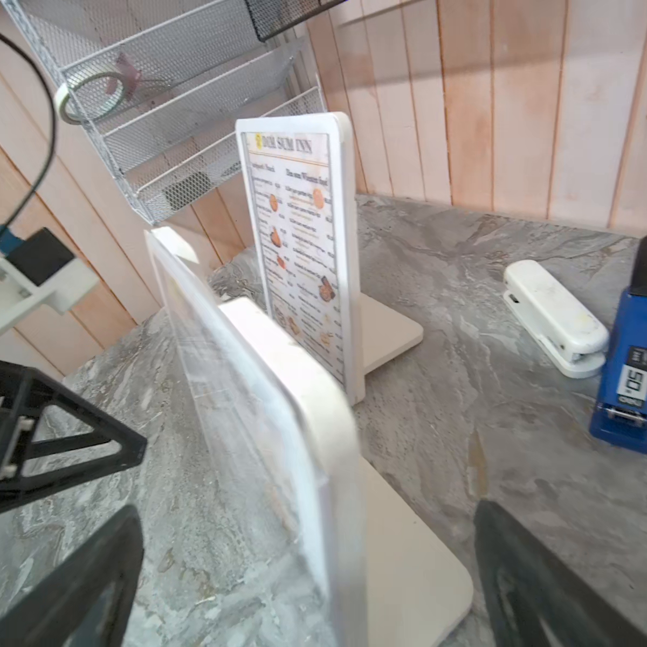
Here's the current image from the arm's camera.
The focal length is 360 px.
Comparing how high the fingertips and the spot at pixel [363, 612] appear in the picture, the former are higher.
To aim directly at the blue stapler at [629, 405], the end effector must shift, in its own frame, down.
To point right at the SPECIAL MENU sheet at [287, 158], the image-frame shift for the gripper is up.
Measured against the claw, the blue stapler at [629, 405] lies right.
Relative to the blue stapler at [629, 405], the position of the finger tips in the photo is lower.
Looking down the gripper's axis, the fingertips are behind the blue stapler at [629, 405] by 11.2 cm.
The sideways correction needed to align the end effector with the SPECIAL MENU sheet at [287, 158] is 2.1 cm to the left.
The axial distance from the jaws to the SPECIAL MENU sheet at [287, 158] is 23.6 cm.
